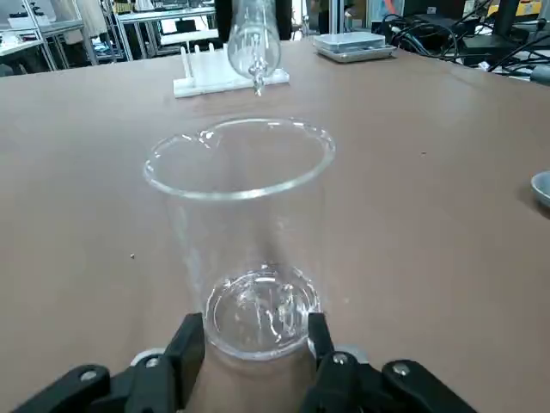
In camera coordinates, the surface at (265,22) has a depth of 24 cm.
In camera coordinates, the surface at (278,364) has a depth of 16 cm.
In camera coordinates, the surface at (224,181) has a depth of 19 cm.
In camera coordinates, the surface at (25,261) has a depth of 24 cm.
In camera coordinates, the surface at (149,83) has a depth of 72 cm.
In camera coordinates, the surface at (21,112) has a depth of 61 cm.
